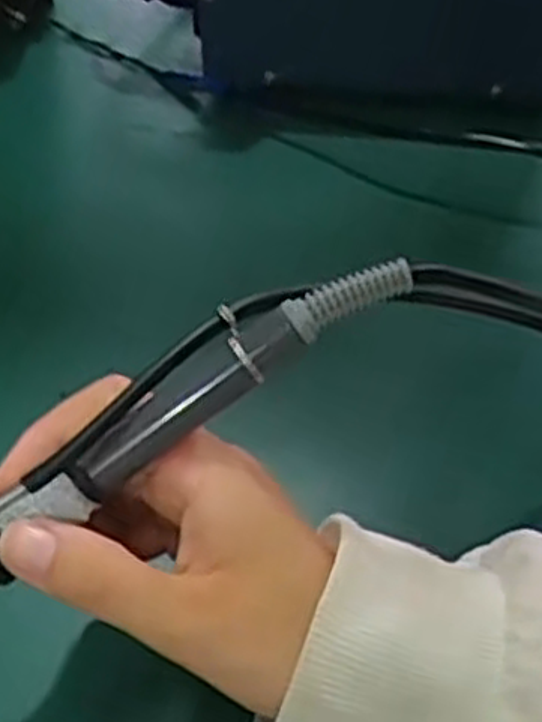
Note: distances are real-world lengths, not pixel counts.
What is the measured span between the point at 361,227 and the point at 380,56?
7.9cm

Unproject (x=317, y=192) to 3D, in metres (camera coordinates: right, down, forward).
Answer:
(0.021, -0.078, 0.488)

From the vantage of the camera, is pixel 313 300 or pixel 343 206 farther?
pixel 343 206

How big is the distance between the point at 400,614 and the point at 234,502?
2.17 inches

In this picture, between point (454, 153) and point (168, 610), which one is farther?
point (454, 153)

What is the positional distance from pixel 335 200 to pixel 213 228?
0.192 ft

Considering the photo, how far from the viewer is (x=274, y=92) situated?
0.496 meters

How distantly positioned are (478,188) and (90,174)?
0.179m

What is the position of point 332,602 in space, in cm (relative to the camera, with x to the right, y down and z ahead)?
(1.6, 6.3, 26.6)

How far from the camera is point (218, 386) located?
259 mm

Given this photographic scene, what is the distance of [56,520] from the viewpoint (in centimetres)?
25.7

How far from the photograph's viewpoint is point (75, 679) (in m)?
0.310

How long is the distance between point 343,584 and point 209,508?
0.042m

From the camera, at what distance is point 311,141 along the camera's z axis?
487mm

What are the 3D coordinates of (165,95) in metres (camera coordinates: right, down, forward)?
(-0.053, -0.132, 0.516)

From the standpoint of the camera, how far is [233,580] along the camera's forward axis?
0.255m

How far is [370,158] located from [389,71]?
0.045 metres

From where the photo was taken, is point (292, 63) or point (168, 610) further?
point (292, 63)

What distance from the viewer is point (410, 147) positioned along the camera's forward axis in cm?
46.4

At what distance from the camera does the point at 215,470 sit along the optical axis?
10.40 inches

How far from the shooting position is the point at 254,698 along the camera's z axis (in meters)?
0.266
